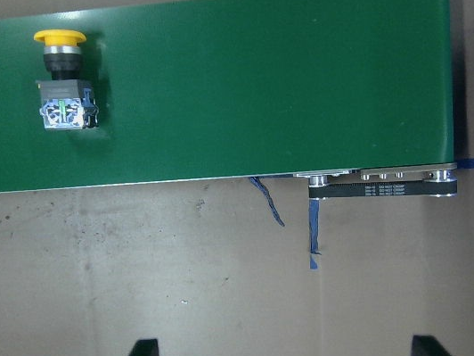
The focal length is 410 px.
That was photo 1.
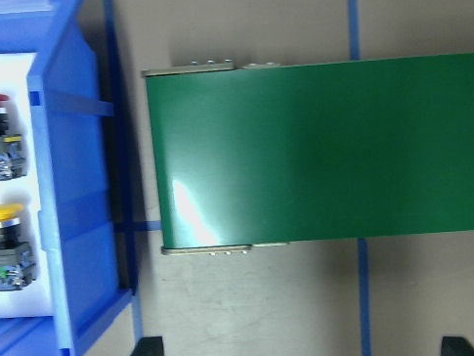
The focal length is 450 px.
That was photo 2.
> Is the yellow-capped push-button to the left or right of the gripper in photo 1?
left
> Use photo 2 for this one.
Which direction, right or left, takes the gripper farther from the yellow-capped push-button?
right
